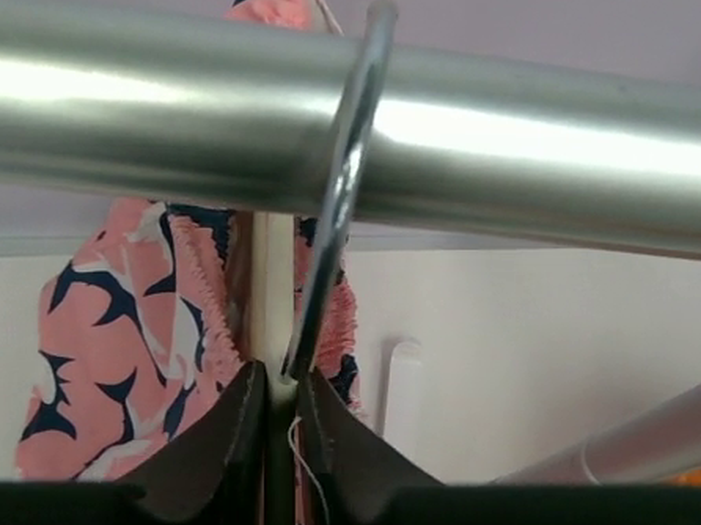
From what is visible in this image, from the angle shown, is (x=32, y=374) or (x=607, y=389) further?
(x=607, y=389)

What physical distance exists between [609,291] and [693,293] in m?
0.106

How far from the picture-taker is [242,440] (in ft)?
0.303

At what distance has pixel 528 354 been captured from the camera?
2.045 ft

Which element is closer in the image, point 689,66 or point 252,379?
point 252,379

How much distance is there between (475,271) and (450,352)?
10.4cm

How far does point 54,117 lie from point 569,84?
71 millimetres

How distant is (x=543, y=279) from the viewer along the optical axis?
677 mm

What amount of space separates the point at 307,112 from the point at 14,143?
0.040 meters

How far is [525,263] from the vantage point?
68.3 centimetres

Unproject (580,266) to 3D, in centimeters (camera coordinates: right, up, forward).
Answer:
(25.1, -0.5, 69.8)

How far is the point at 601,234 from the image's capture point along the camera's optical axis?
9.5 centimetres

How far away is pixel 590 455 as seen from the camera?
0.204 metres

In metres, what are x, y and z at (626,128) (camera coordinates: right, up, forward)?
(0.038, 0.019, 0.090)

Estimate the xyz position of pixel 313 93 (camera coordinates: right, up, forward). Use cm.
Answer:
(-0.5, 2.3, 8.5)

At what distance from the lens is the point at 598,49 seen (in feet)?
1.599

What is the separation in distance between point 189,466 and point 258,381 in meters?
0.045

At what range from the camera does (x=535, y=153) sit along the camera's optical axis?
0.288ft

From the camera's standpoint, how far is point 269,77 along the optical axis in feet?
0.275

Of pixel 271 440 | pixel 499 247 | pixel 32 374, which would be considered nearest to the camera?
pixel 271 440

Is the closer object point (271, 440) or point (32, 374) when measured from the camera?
point (271, 440)

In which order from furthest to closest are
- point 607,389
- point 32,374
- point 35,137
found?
point 607,389 > point 32,374 > point 35,137

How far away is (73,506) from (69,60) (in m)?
0.065
